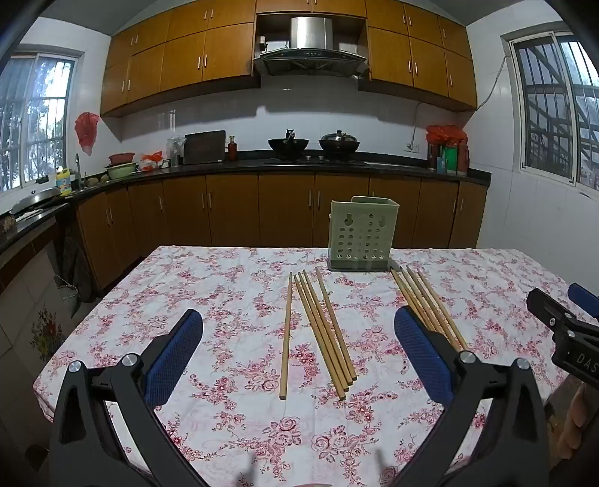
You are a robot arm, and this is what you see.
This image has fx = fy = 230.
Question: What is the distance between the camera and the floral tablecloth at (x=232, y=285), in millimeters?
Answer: 413mm.

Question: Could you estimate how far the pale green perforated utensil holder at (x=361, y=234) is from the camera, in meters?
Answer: 0.44m.

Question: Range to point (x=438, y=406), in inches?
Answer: 7in.

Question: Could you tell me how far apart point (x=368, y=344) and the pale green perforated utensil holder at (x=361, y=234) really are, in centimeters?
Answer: 22cm.

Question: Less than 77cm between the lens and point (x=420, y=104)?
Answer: No.

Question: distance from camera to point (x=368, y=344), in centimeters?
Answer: 29cm.

